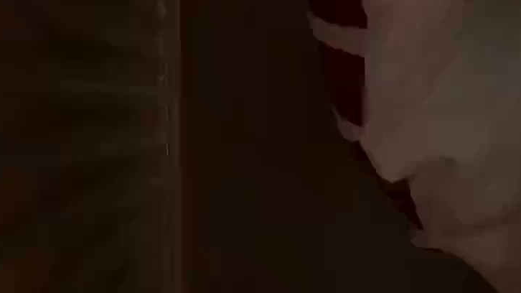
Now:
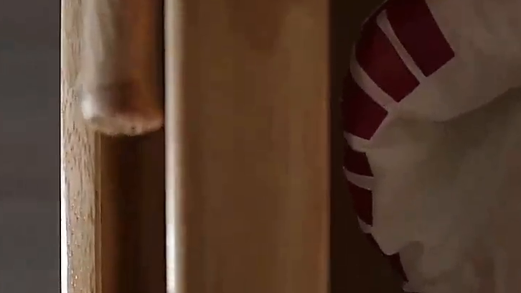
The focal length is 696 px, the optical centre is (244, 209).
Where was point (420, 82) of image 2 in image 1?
out of view
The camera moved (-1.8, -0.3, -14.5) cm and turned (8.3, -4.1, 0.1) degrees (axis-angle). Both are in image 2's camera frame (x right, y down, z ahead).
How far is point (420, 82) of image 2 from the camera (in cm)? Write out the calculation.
Match in image 1: out of view, so can't triangulate
Depth: about 28.2 cm
